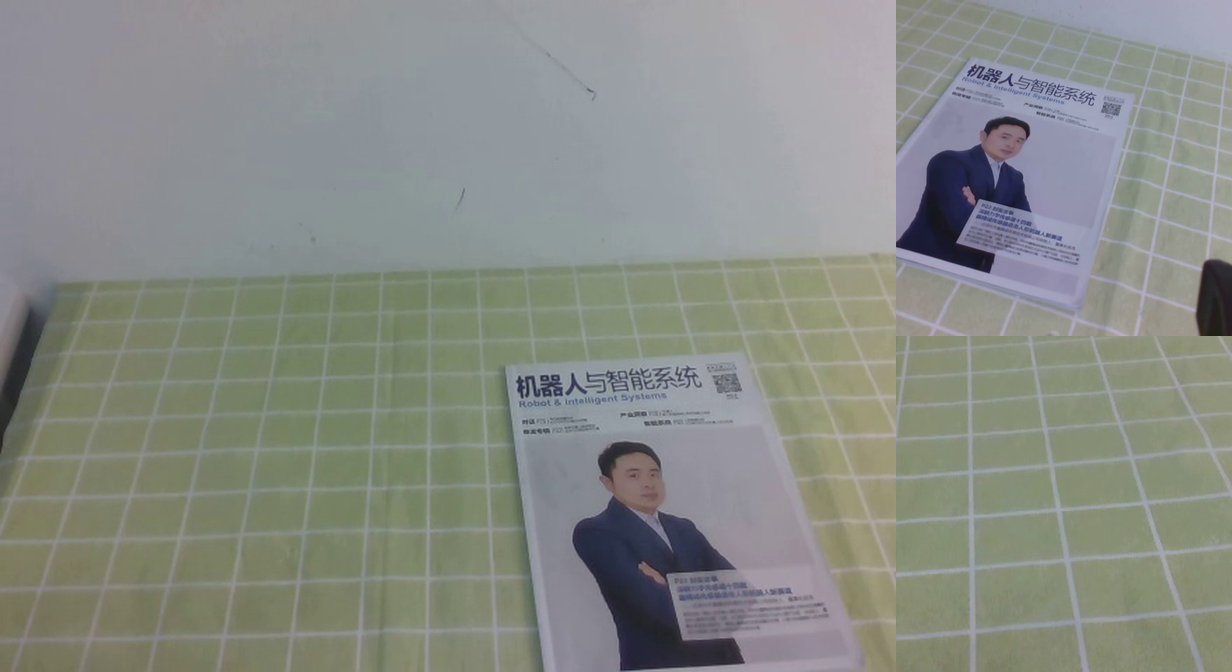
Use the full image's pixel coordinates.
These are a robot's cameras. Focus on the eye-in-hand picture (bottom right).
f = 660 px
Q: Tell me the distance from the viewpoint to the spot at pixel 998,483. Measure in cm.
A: 39.3
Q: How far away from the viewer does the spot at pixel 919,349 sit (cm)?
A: 52.2
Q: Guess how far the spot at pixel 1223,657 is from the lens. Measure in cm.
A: 29.9
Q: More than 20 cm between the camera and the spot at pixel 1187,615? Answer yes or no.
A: Yes.
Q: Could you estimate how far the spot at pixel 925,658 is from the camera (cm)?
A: 29.7
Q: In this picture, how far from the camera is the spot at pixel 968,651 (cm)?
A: 30.0
